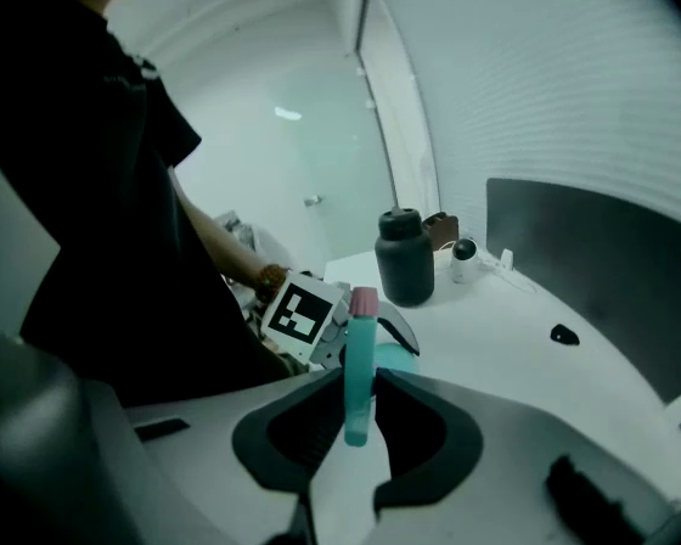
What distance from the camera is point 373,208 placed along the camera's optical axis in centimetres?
165.7

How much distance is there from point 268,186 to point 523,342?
1.911 meters

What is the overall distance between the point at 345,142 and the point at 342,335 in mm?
1674

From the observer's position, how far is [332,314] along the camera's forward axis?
7.65 inches

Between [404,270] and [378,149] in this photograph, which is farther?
[378,149]

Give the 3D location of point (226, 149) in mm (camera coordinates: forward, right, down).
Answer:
(1393, -1061, -1131)

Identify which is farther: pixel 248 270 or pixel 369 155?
pixel 369 155

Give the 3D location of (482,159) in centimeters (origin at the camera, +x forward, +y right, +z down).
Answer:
(41.2, 41.8, -34.9)

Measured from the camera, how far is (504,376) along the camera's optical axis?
0.197m

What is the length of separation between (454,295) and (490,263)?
0.167 metres

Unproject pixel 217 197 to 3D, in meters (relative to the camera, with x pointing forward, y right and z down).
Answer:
(1.585, -1.218, -0.735)

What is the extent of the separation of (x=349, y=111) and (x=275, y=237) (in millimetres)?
1335

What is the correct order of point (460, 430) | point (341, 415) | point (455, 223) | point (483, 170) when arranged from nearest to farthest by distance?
point (460, 430) → point (341, 415) → point (483, 170) → point (455, 223)

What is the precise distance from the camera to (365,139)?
4.512ft

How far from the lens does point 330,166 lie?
1495mm

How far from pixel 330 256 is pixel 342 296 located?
5.594ft

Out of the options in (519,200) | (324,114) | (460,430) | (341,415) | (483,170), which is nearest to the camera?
(460,430)

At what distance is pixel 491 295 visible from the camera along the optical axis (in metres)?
0.347

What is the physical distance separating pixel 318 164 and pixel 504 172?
1470 mm

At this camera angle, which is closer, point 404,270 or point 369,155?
point 404,270

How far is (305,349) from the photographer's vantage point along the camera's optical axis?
0.616 feet

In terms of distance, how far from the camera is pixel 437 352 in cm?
28.5

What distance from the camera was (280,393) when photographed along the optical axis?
2.79 inches
